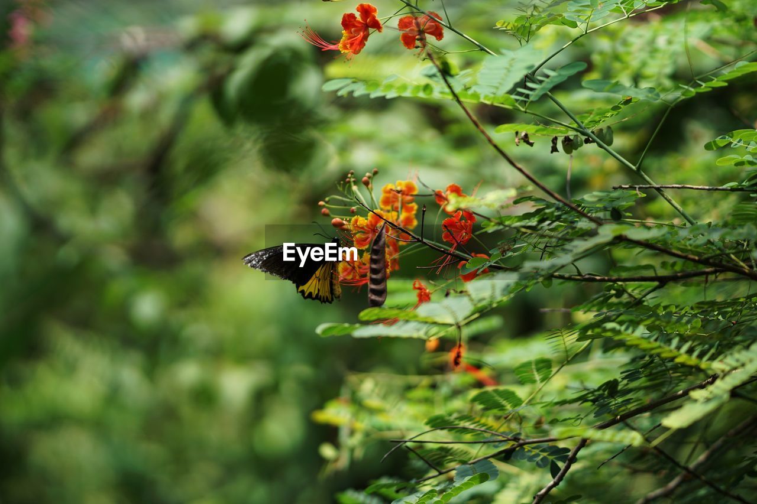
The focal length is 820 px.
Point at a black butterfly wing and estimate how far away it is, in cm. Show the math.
Position in the image: (301, 277)
Edges: (249, 253), (340, 289)
Size in pixels = sqrt((340 - 249)^2 + (289 - 253)^2) = 98 px
Real size ≈ 8.8 cm
Distance = focal length * real size / size in pixels = 820 * 8.8 / 98 = 73.6 cm
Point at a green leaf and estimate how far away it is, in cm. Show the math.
Position in the image: (397, 330)
Edges: (352, 331), (440, 329)
Size in pixels = sqrt((440 - 352)^2 + (331 - 329)^2) = 88 px
Real size ≈ 6.8 cm
Distance = focal length * real size / size in pixels = 820 * 6.8 / 88 = 63.4 cm
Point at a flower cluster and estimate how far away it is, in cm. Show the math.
Position in the image: (397, 226)
Edges: (322, 213), (487, 256)
Size in pixels = sqrt((487 - 322)^2 + (256 - 213)^2) = 171 px
Real size ≈ 14.4 cm
Distance = focal length * real size / size in pixels = 820 * 14.4 / 171 = 69.1 cm
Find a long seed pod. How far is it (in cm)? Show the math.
Position in the image: (378, 270)
Edges: (375, 306), (382, 224)
Size in pixels = sqrt((382 - 375)^2 + (306 - 224)^2) = 82 px
Real size ≈ 6.3 cm
Distance = focal length * real size / size in pixels = 820 * 6.3 / 82 = 63.0 cm
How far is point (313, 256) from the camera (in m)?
0.725
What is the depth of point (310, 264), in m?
0.726
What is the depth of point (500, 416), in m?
0.778
